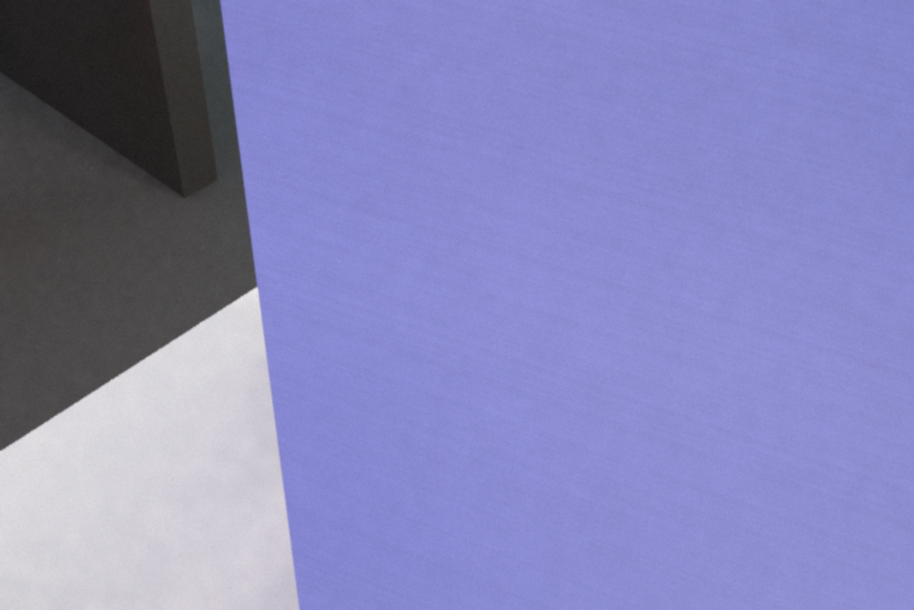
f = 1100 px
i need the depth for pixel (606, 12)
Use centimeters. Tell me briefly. Maybe 19.9 cm.
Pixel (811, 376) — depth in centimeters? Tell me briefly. Maybe 23.3 cm.
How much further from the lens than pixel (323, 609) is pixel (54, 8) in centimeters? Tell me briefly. Around 145.4 cm, I think.
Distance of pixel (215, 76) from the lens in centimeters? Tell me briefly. Estimated at 216.5 cm.
